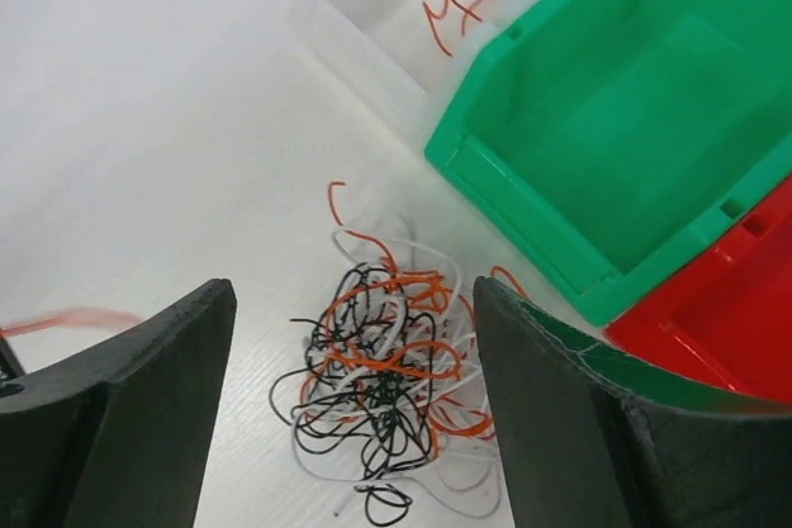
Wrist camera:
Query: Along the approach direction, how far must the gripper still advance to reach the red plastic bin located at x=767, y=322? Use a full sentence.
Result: To be level with the red plastic bin located at x=767, y=322, the gripper must still advance 45 mm.
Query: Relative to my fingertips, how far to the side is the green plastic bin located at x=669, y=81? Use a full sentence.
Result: The horizontal offset in the image from the tool tip to the green plastic bin located at x=669, y=81 is 173 mm right.
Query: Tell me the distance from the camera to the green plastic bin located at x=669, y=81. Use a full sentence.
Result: From the viewpoint of this photo, the green plastic bin located at x=669, y=81 is 297 mm away.
